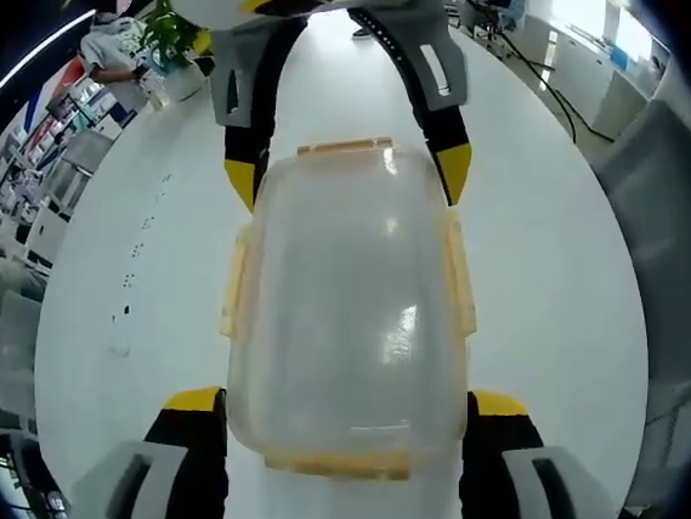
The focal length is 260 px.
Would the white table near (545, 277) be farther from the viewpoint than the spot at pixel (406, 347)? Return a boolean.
True
